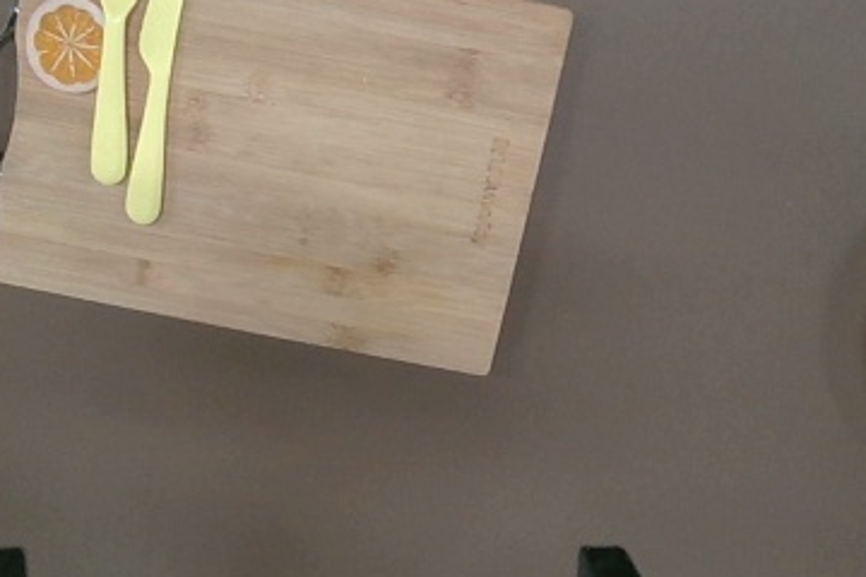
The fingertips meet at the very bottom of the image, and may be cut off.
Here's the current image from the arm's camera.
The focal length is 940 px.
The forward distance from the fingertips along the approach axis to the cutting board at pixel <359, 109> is 42 centimetres.
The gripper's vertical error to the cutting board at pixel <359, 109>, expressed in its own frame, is 9 centimetres up.
